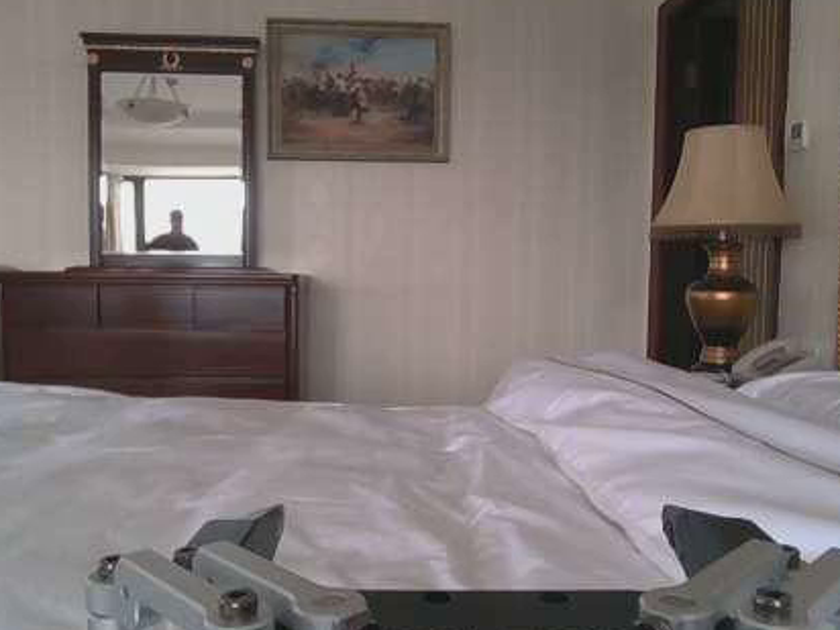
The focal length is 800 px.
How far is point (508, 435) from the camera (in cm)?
127.8
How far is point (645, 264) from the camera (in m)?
3.653
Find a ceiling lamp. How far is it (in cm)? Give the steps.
Position in the image: (145, 107)
Opposite edges: (119, 100), (180, 100)
Span in pixels = 180 - 119 = 61 px
Physical span: about 25.6 cm
Depth = focal length * physical span / span in pixels = 800 * 25.6 / 61 = 335.7 cm
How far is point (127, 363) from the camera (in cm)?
302.4
